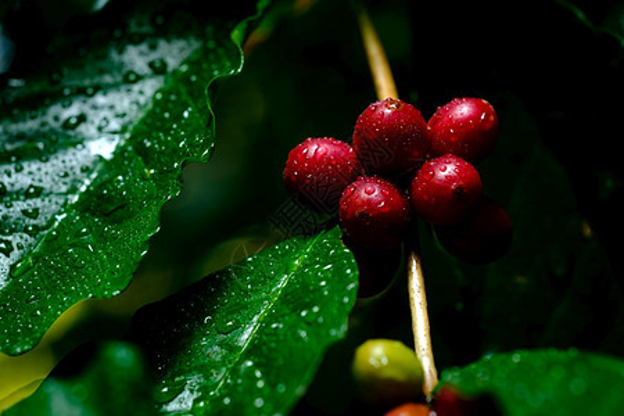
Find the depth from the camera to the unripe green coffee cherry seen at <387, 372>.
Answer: 6.0in
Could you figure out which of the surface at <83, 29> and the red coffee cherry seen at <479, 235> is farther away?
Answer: The surface at <83, 29>
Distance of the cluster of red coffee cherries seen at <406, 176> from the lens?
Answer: 7.4in
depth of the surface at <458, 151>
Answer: 7.4in
